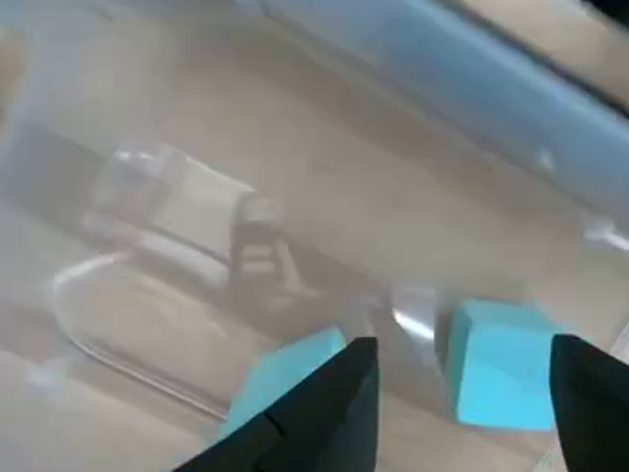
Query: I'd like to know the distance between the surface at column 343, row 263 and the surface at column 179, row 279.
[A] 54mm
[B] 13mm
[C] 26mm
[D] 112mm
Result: A
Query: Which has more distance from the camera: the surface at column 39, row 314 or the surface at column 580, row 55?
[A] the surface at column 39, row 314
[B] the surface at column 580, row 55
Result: A
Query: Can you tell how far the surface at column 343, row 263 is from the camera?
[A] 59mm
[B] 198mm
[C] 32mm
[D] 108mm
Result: B
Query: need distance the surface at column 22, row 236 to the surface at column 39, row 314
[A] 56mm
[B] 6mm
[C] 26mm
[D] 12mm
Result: C
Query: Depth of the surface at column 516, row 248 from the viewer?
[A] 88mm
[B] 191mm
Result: B
